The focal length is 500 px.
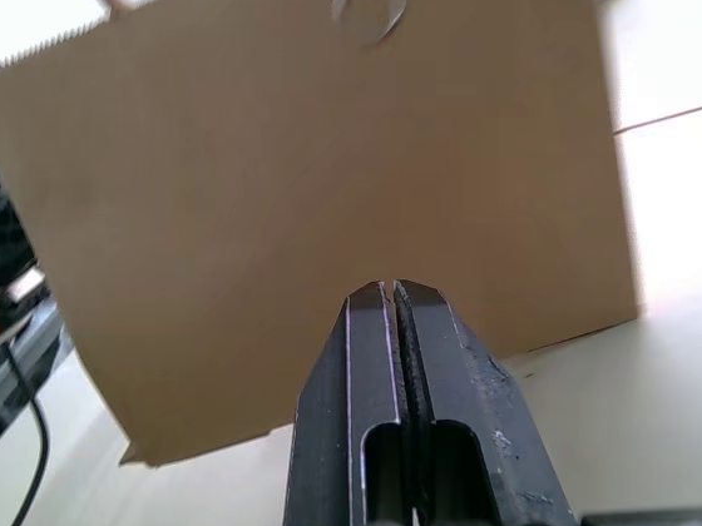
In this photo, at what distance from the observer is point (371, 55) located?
0.114m

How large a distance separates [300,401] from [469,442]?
2.3 centimetres

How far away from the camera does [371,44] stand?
0.371ft

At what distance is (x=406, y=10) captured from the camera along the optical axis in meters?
0.109

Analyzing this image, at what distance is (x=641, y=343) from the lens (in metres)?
0.164

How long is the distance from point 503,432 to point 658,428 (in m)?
0.115

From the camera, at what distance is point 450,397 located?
0.064 m

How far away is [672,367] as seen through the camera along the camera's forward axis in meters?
0.154

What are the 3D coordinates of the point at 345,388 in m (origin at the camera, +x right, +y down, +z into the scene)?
(-0.001, 0.017, 0.067)

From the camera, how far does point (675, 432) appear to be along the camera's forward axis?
0.143m

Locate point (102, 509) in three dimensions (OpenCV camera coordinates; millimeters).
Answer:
(-150, 149, 296)

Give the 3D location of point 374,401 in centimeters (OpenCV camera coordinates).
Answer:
(0.3, 1.8, 6.4)

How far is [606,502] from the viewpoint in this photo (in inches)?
5.56

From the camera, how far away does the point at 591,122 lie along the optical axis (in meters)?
0.118
